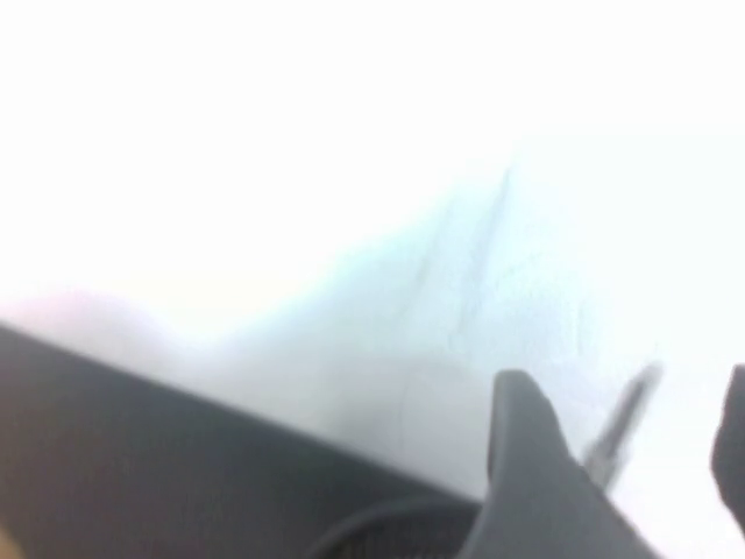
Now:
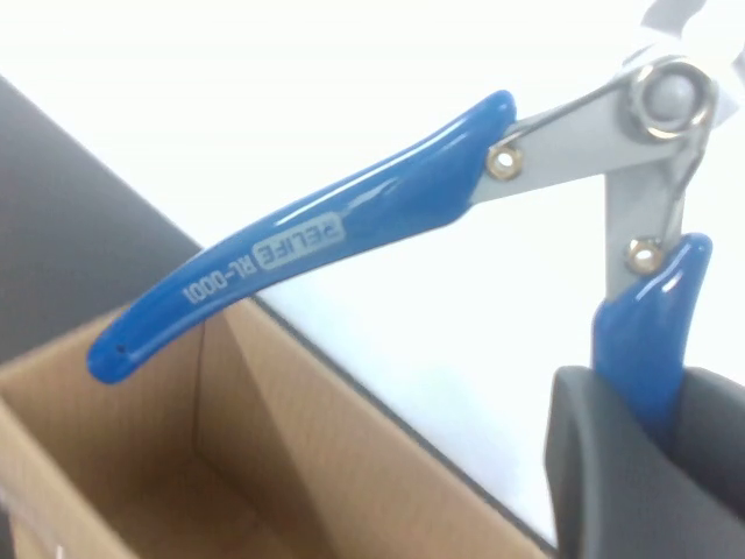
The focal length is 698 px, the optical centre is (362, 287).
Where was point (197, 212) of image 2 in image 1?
out of view
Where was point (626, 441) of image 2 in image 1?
on the gripper
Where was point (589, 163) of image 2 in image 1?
moved
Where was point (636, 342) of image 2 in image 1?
moved
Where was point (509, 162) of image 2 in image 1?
moved
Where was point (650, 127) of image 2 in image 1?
moved
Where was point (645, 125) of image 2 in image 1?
moved
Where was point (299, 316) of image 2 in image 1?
out of view
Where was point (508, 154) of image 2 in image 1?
moved
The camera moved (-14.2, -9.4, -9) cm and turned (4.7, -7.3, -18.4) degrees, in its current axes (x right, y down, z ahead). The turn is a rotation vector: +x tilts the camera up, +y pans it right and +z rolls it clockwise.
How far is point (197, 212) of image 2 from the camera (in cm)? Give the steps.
Same point in image 1: out of view, so can't triangulate
Estimated depth ≈ 52.6 cm
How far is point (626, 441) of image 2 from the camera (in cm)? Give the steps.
Same point in image 1: it moves with the camera, so can't triangulate
Estimated depth ≈ 9.0 cm
